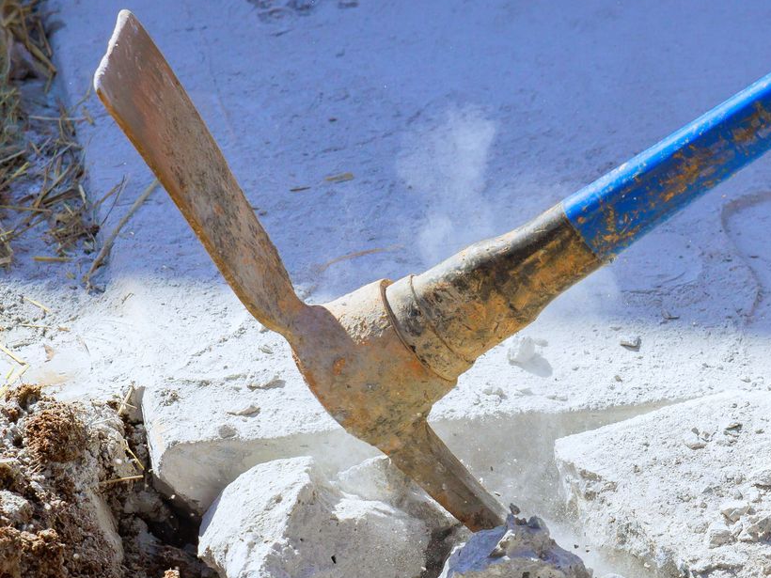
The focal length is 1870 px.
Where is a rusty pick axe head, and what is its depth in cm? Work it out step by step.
Pixel: (260, 280)
Edges: (104, 55), (488, 525)
Span in pixels = √((488 − 104)² + (525 − 55)²) = 607 px
Real span ≈ 33.9 cm
Depth = focal length × real span / span in pixels = 1870 × 33.9 / 607 = 104.4 cm
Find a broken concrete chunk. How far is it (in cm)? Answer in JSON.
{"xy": [759, 496], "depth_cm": 110.9}
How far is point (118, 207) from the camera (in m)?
1.363
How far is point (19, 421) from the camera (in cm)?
109.0
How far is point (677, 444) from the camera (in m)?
1.151
